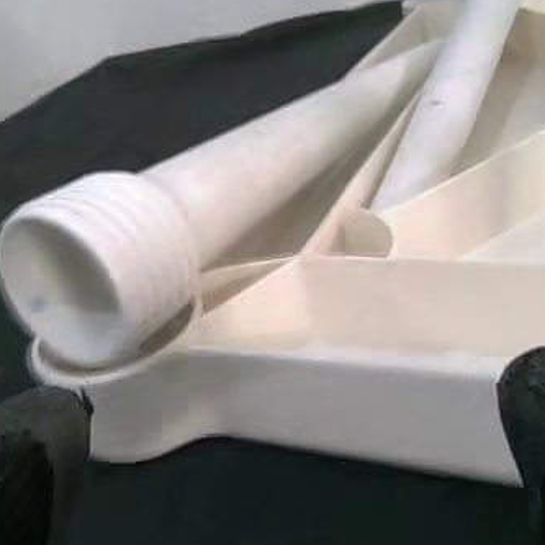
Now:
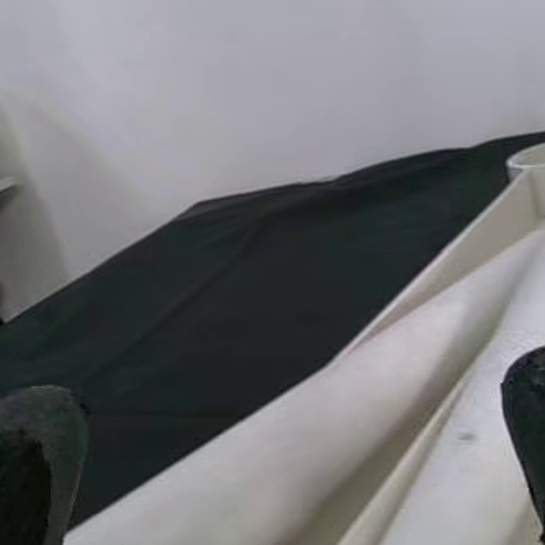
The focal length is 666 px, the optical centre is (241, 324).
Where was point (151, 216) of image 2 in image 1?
[62, 70]
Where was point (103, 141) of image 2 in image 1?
out of view
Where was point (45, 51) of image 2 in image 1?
out of view
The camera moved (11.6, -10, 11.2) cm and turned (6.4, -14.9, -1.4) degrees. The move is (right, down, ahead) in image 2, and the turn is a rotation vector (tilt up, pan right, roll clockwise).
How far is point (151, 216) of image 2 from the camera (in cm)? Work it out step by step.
In image 1: (62, 70)
Lens distortion: small
Corrected for the turn = (62, 70) rotated by (-6.4, 14.9, 1.4) degrees = (247, 157)
Disparity in x = 247 - 151 = 96 px
Pixels from centre = 247 - 241 = 6 px
Depth = (focal length * move right - pixels from centre * move ahead) / disparity = (666 * 11.6 - 6 * 11.2) / 96 = (7725.6 - 67.2) / 96 = 7658.4 / 96 = 79.8 cm
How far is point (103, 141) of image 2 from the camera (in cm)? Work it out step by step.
In image 1: out of view, so can't triangulate
Estimated depth ~ 78.2 cm
